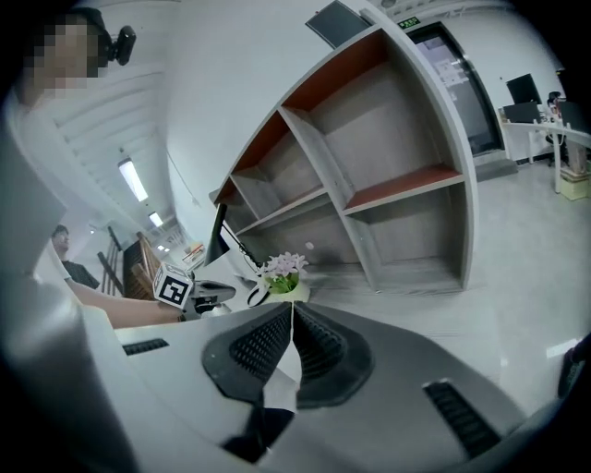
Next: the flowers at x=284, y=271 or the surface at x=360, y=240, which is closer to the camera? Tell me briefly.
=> the surface at x=360, y=240
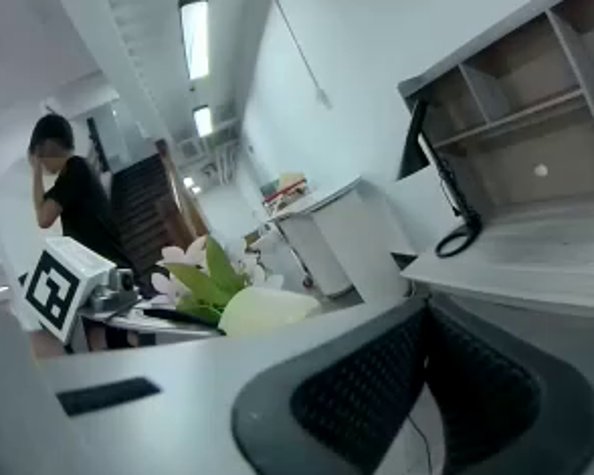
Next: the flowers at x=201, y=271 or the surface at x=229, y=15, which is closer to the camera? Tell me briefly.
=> the flowers at x=201, y=271
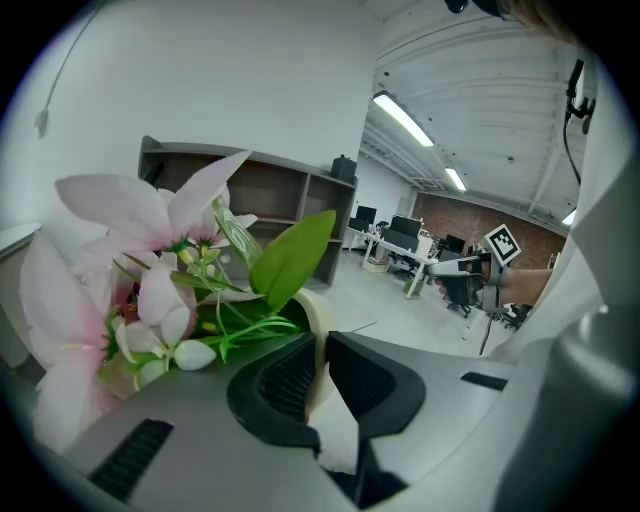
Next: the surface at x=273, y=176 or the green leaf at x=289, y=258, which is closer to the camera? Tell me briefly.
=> the green leaf at x=289, y=258
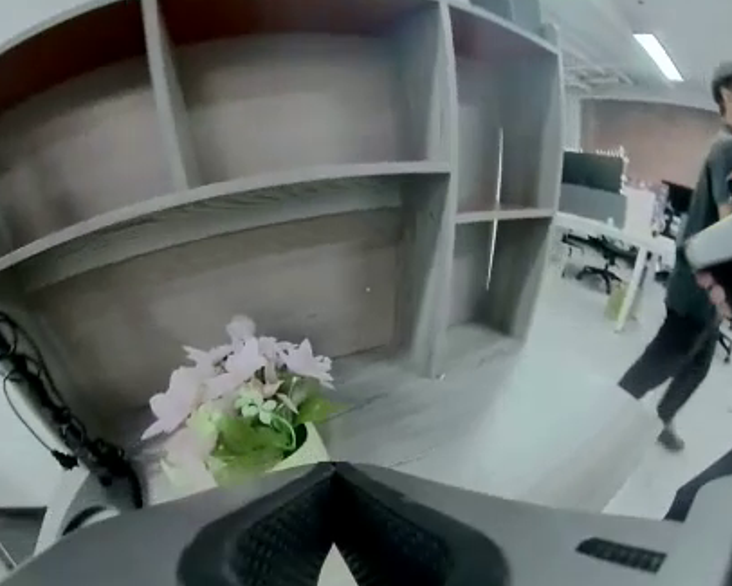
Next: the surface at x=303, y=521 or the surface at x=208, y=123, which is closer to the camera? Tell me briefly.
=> the surface at x=303, y=521
